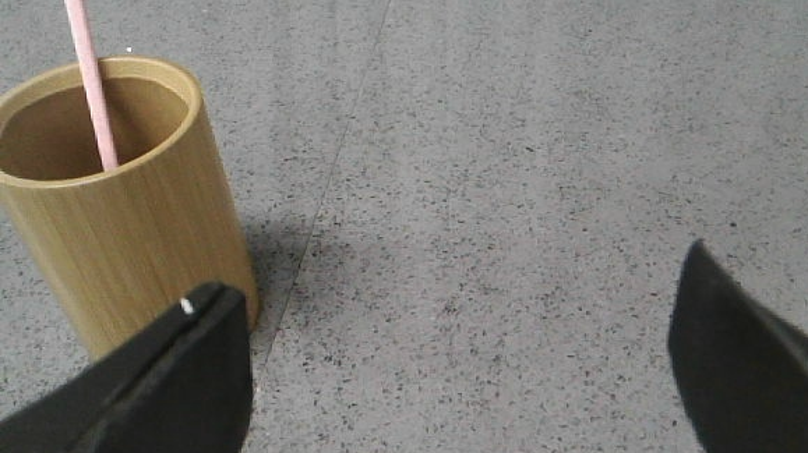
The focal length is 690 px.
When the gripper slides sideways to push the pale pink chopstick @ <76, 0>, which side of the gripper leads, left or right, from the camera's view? left
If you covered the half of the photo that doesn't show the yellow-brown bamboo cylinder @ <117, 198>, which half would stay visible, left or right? left
